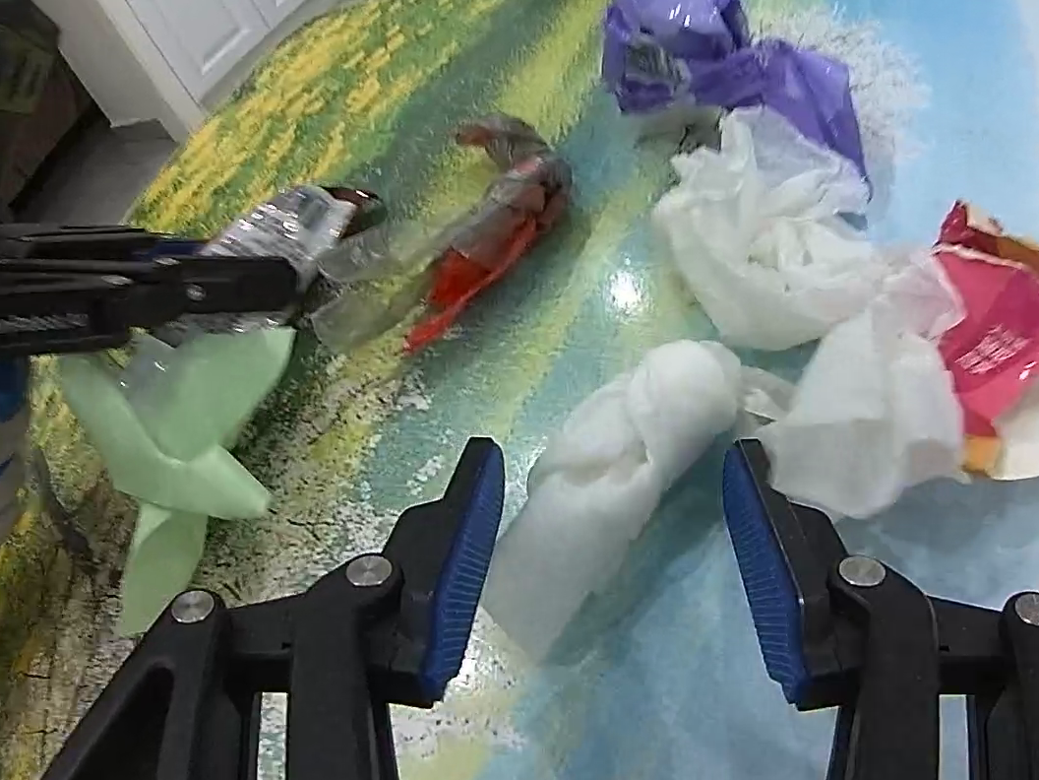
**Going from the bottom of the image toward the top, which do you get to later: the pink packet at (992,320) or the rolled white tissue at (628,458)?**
The pink packet.

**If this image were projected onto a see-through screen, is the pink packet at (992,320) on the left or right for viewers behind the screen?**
Left.

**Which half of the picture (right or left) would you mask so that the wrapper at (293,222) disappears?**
Left.

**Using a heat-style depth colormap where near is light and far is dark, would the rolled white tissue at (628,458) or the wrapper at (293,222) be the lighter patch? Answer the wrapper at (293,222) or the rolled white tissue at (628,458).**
The rolled white tissue.

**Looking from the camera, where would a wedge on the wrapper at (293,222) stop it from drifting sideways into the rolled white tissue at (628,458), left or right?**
Right.

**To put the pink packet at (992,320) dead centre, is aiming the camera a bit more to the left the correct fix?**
No.

